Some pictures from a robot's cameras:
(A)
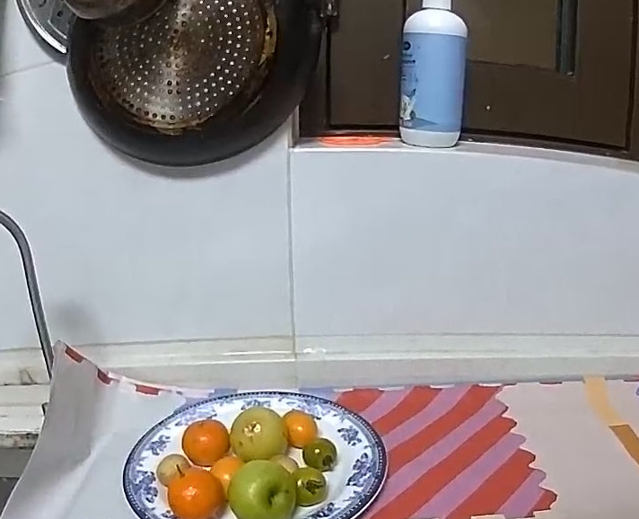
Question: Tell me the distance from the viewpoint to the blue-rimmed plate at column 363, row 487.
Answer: About 15.4 inches

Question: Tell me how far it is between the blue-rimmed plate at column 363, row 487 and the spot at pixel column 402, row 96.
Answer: About 13.9 inches

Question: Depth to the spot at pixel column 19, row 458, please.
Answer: About 18.8 inches

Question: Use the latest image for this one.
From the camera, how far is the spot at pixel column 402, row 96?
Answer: About 20.1 inches

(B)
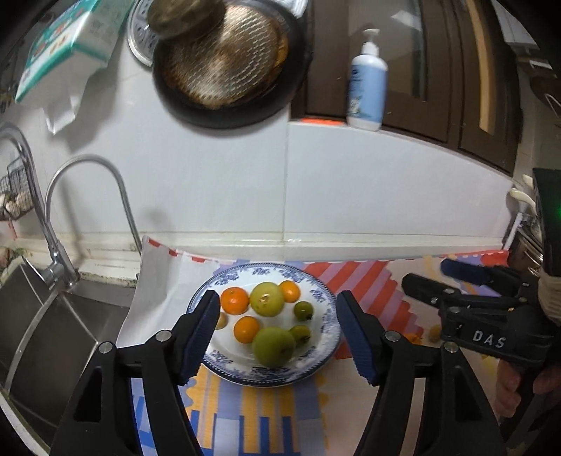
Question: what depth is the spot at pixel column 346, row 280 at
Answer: About 14.3 inches

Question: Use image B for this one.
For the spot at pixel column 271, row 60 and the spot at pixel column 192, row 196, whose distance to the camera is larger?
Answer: The spot at pixel column 192, row 196

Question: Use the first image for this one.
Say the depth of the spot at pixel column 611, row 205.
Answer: About 19.8 inches

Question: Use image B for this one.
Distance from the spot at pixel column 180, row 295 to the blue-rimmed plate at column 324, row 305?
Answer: About 9.0 inches

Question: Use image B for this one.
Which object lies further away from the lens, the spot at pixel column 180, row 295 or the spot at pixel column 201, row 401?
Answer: The spot at pixel column 180, row 295

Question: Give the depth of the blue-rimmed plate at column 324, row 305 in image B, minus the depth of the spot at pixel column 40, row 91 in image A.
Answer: -6.9 inches

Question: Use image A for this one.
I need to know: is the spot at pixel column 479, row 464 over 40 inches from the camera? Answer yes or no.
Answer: No

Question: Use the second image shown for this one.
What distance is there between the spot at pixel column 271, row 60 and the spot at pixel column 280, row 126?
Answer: About 4.0 inches

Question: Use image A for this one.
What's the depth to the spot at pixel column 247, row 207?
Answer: About 20.2 inches

